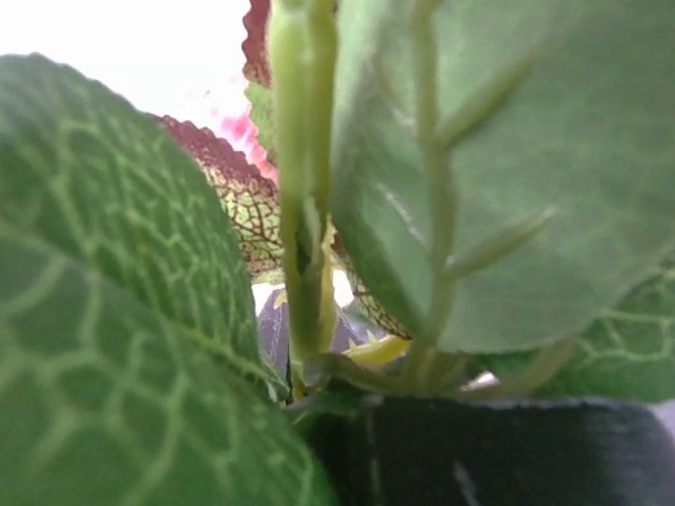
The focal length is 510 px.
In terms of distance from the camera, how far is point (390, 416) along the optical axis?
0.034 meters

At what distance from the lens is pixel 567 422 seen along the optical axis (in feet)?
0.112

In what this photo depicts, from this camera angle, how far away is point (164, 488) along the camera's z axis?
3.1 centimetres

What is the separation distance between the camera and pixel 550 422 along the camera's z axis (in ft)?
0.112

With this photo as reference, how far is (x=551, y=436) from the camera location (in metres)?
0.034

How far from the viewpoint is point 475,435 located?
33mm

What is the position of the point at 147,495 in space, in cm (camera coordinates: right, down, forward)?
(-1.1, 1.5, 3.0)

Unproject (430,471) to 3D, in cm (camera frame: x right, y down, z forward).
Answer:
(0.6, 1.3, 3.2)

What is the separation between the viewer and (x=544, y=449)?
33 mm

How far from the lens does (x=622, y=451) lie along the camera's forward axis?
1.30 inches

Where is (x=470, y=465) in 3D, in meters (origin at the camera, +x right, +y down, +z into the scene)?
(0.008, 0.013, 0.032)

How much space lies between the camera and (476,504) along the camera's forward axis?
0.101 feet
